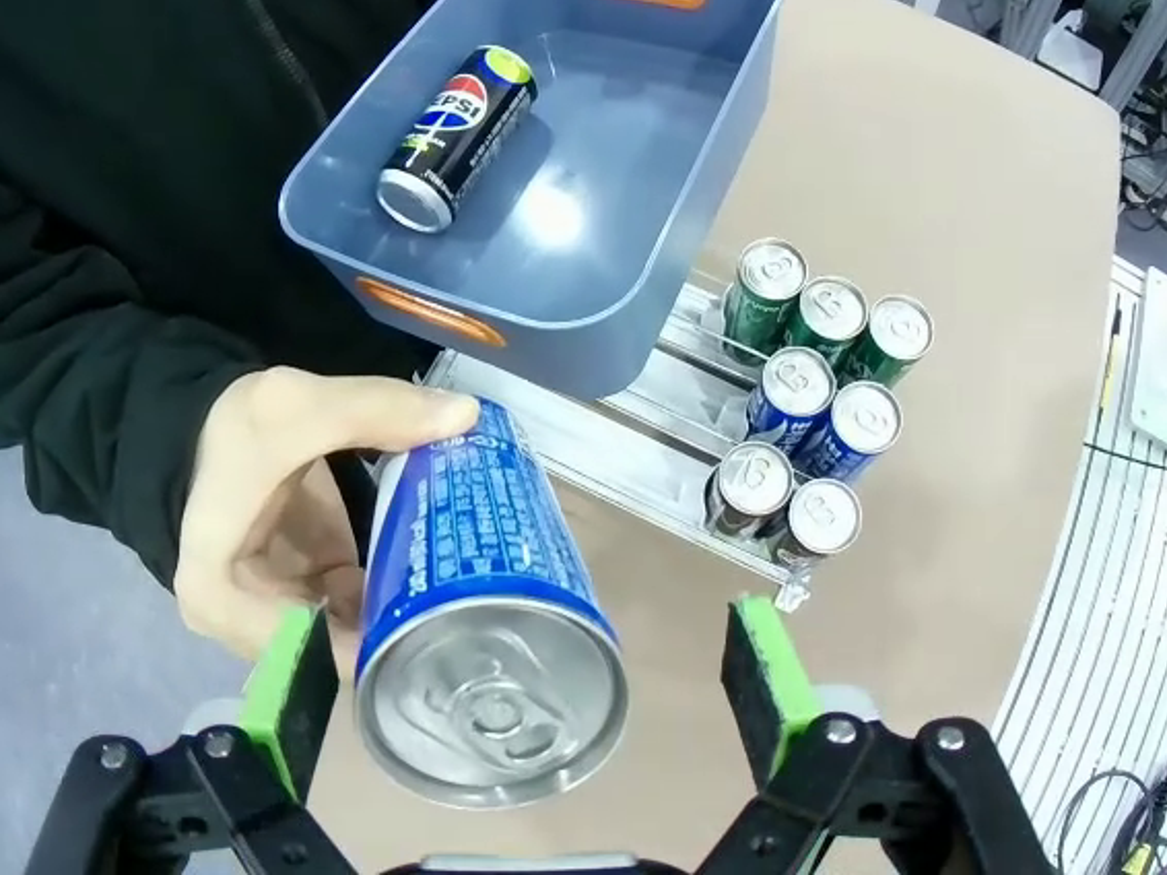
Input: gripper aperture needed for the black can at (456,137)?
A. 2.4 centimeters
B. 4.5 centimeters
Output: B.
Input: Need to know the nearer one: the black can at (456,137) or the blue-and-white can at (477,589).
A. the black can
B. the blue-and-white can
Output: B.
